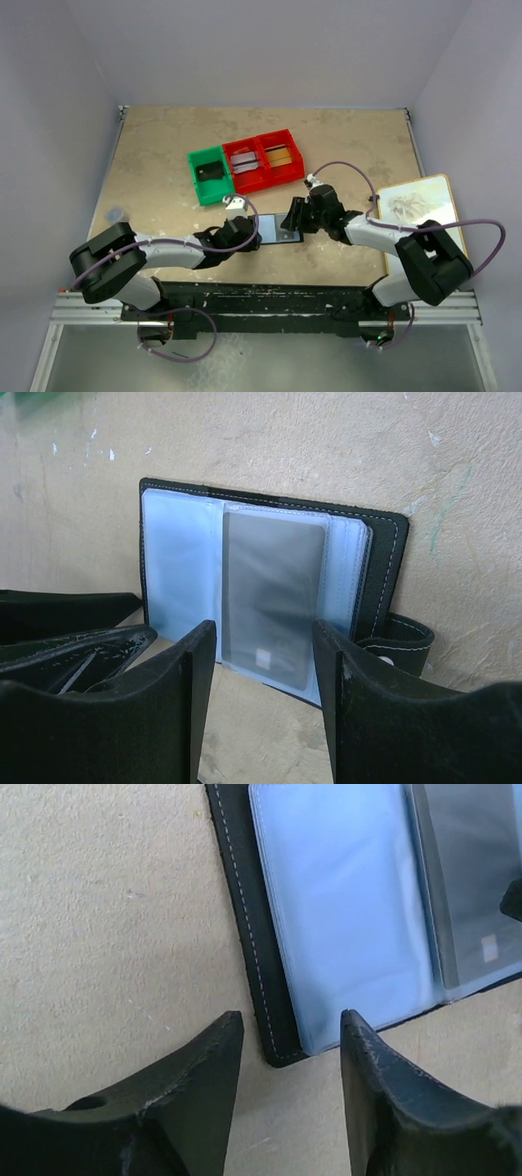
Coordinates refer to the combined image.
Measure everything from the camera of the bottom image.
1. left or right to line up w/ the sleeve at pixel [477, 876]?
right
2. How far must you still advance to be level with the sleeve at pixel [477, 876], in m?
around 0.058 meters
